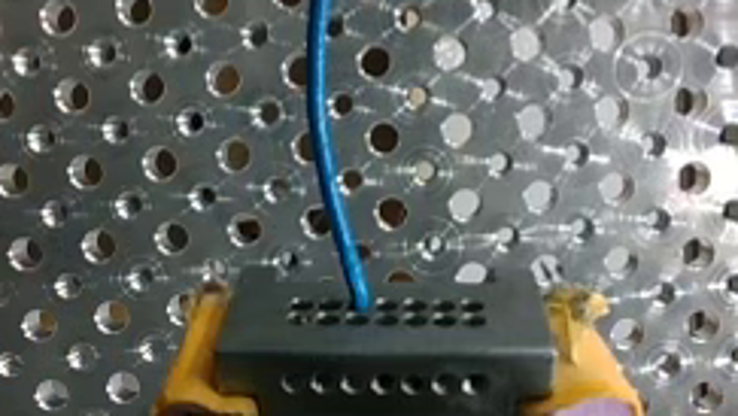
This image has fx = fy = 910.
From the camera, how far is the black connector located at x=381, y=350?
Options: 56 cm | 33 cm | 19 cm | 11 cm
Answer: 11 cm
Is the spot at pixel x=387, y=402 at a shallower depth than the spot at pixel x=505, y=7?
Options: Yes | No
Answer: Yes
What's the distance between the black connector located at x=381, y=350 and the spot at pixel x=186, y=274?
Options: 7 cm | 15 cm
Answer: 15 cm
If I'm looking through this camera, how far away is the spot at pixel x=186, y=274?
Options: 44 cm | 25 cm
Answer: 25 cm
